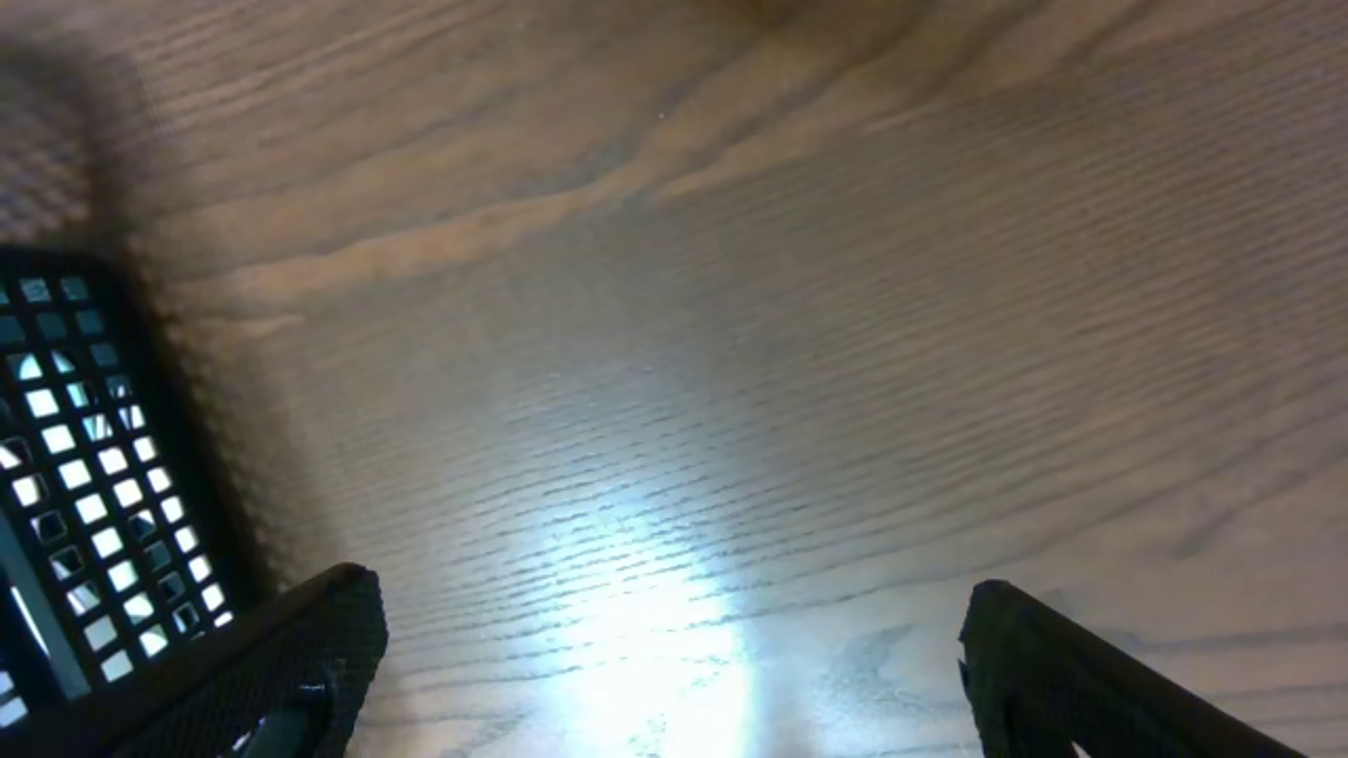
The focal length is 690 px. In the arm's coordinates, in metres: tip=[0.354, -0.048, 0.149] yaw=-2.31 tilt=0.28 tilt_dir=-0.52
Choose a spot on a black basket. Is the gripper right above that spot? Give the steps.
Black basket: at (129, 567)
Spot straight below the gripper: (697, 403)
Offset right in the picture: about -0.188 m
Offset up in the picture: about -0.049 m
Picture right, in the arm's axes = (cos(yaw), sin(yaw)) = (cos(-2.31), sin(-2.31)) = (-0.674, -0.739)
Picture up, in the arm's axes = (-sin(yaw), cos(yaw)) = (0.739, -0.674)
Move = offset right * picture right + offset up * picture up = -0.188 * (-0.674, -0.739) + (-0.049) * (0.739, -0.674) = (0.091, 0.172) m
Target = tip + move = (0.354, -0.048) + (0.091, 0.172) = (0.445, 0.124) m
Distance to move = sqrt(0.091^2 + 0.172^2) = 0.195 m
Lined up (within 0.02 m)? 0.195 >= 0.02, so no
